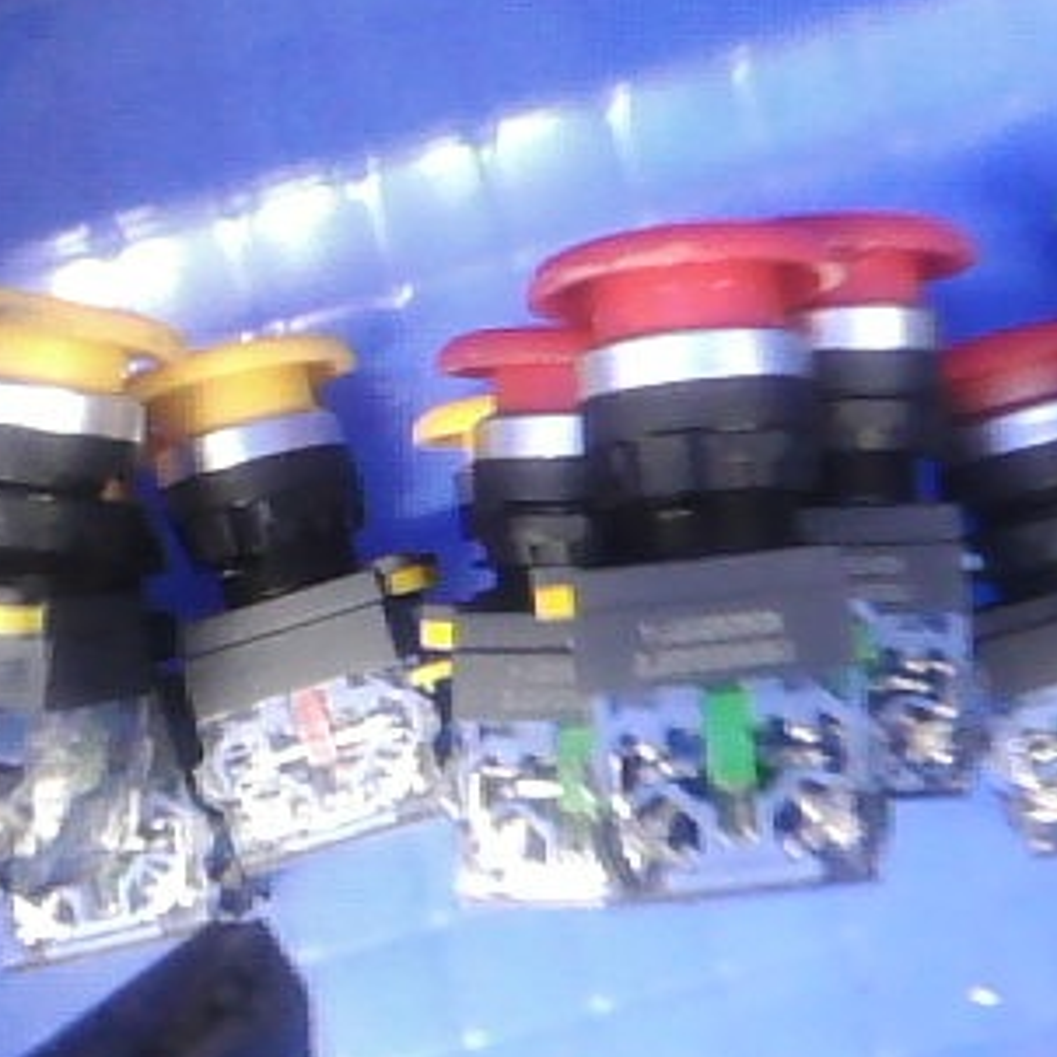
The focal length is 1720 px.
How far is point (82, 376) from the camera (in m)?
0.222
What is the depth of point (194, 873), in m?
0.256
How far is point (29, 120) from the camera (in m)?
0.281
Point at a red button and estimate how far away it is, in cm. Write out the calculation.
Pixel: (663, 278)
Edges: (532, 294), (828, 266)
Span in the image = sqrt((828 - 532)^2 + (294 - 266)^2) = 297 px
Actual span: about 3.4 cm
Depth = focal length * actual span / span in the image = 1720 * 3.4 / 297 = 19.7 cm
